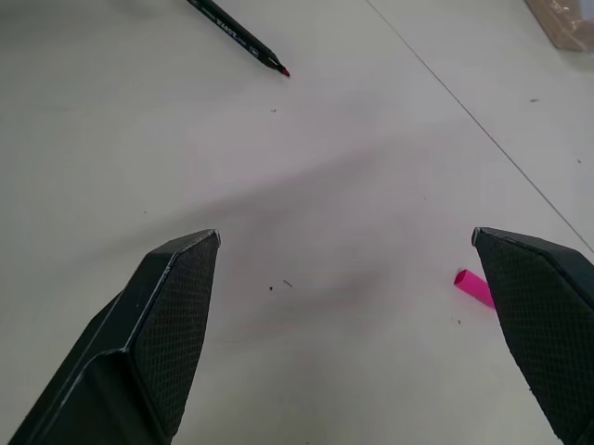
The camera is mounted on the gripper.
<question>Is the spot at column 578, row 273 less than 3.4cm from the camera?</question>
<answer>No.</answer>
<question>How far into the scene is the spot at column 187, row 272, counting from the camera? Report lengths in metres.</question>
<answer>Looks like 0.079m.</answer>
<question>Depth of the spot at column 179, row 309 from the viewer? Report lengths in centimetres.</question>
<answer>7.4cm.</answer>
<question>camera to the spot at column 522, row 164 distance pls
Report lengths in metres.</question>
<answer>0.328m, roughly.</answer>
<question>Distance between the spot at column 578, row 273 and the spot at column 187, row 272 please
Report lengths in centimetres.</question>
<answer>Best guess: 7.7cm.</answer>
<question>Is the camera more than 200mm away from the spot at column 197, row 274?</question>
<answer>No.</answer>
